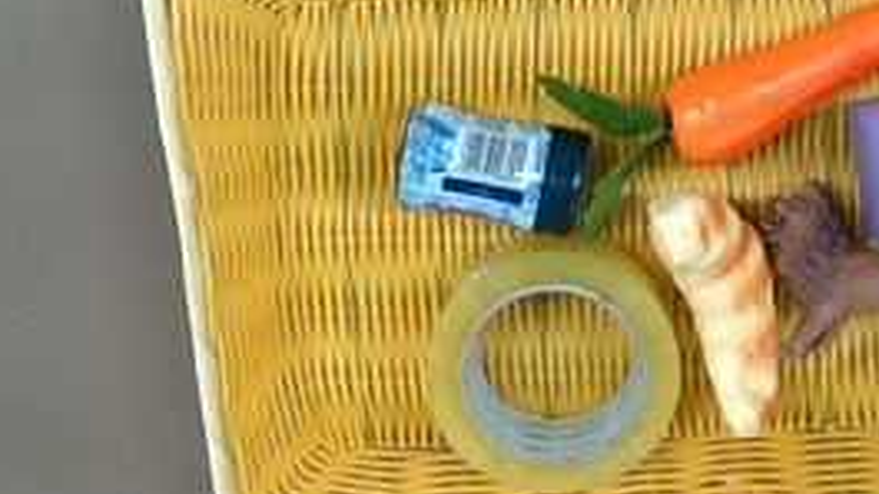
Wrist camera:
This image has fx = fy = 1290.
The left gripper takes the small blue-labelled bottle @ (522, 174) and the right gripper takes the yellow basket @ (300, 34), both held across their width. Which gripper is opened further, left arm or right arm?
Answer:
right arm
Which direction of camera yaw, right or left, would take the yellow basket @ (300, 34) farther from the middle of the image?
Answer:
right
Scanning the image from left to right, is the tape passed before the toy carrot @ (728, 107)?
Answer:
yes
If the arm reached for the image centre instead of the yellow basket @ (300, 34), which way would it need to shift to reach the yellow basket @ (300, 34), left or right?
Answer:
left
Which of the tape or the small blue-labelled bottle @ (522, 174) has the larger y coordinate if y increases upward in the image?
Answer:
the small blue-labelled bottle
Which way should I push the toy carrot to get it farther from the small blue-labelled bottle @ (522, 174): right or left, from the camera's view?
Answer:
right
